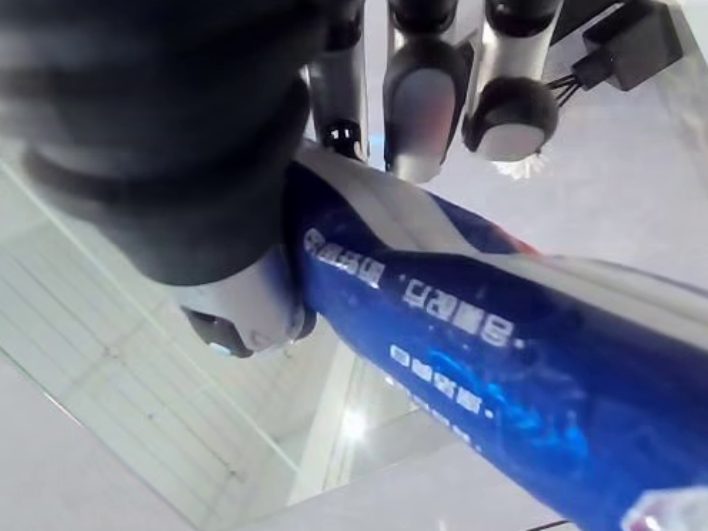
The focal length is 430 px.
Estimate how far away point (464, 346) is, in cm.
6.7
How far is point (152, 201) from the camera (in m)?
0.067
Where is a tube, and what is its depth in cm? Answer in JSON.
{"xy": [507, 358], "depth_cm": 6.3}
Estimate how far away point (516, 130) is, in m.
0.113
